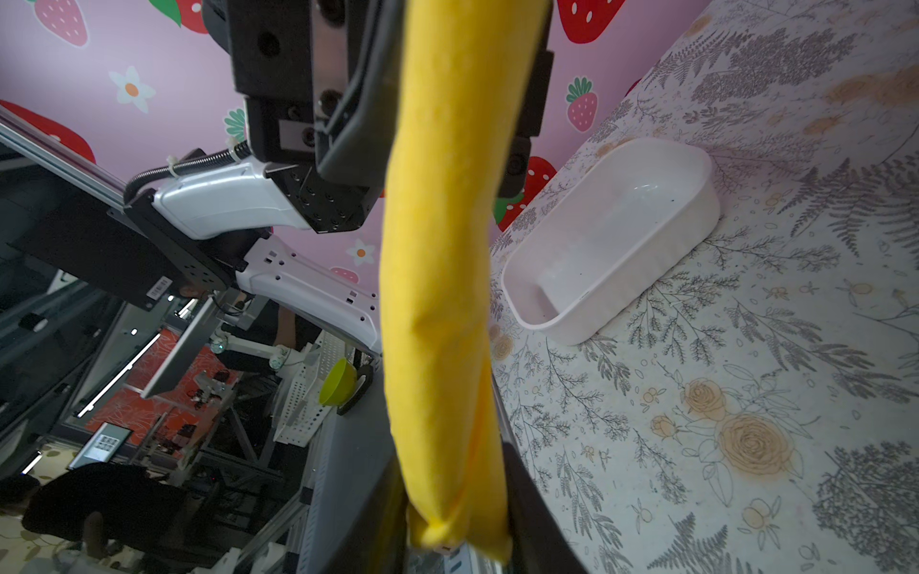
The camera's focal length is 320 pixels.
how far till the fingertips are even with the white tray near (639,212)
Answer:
Around 0.341 m.
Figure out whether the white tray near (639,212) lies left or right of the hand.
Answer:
Right.
